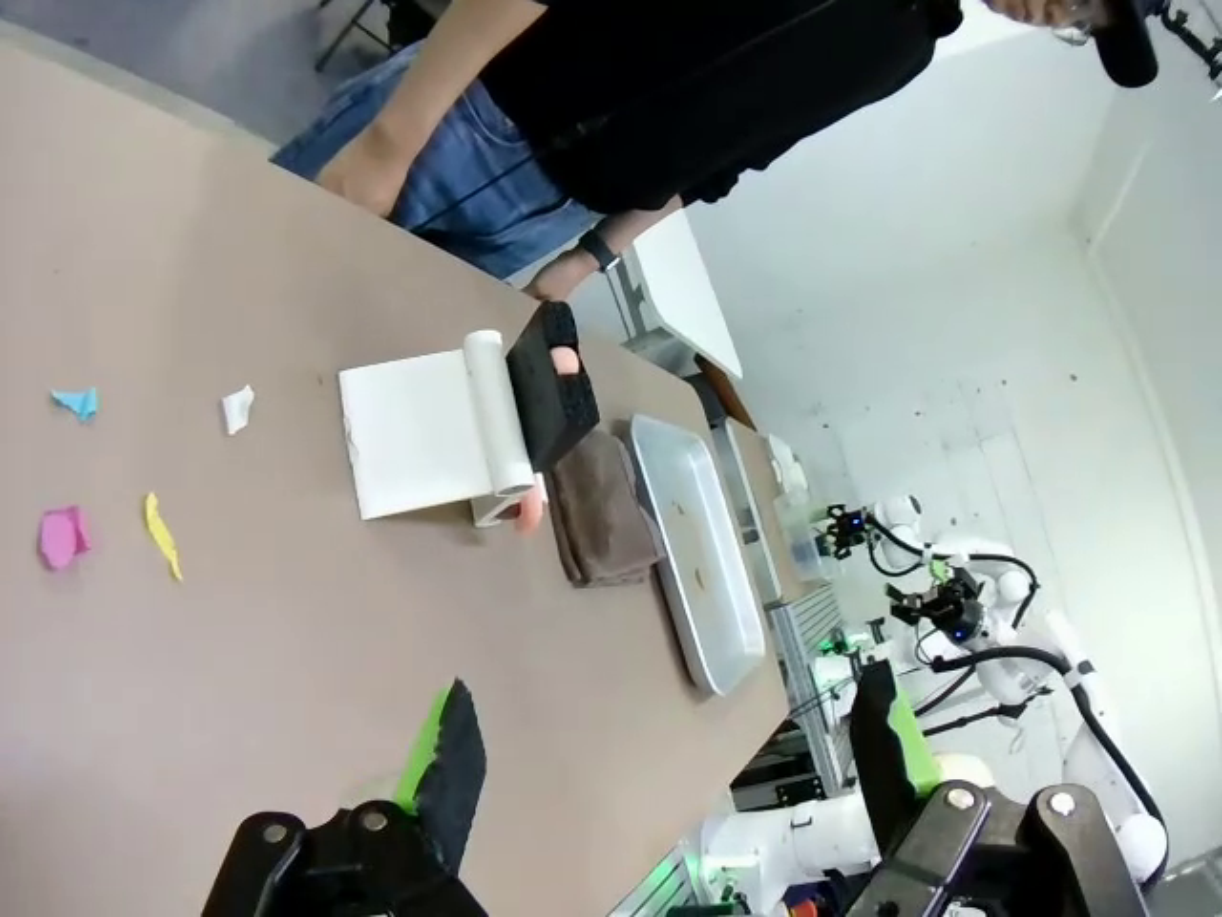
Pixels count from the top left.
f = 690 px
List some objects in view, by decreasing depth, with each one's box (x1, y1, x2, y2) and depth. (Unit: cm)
white metal tray: [630, 415, 766, 695], 93.0 cm
brown folded towel: [550, 430, 664, 586], 69.6 cm
white paper roll: [464, 331, 535, 497], 42.3 cm
black foam block: [506, 302, 600, 472], 39.0 cm
white crumpled paper: [221, 386, 254, 436], 34.9 cm
yellow crumpled paper: [143, 493, 183, 583], 28.3 cm
blue crumpled paper: [52, 388, 97, 422], 26.0 cm
pink crumpled paper: [40, 506, 92, 571], 23.4 cm

